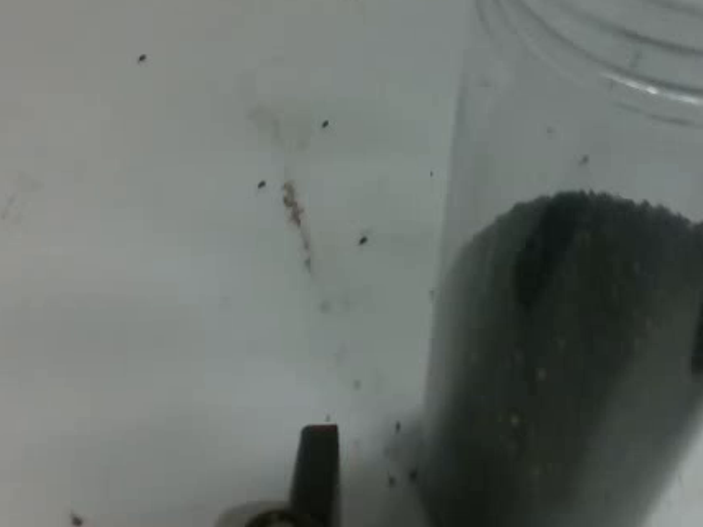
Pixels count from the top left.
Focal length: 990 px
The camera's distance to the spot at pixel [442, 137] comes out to 35.4 cm.
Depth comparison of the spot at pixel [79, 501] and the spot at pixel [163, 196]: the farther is the spot at pixel [163, 196].
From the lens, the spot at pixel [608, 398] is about 18.5 cm away.
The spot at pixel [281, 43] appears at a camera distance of 38.5 cm.
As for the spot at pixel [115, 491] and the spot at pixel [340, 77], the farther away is the spot at pixel [340, 77].
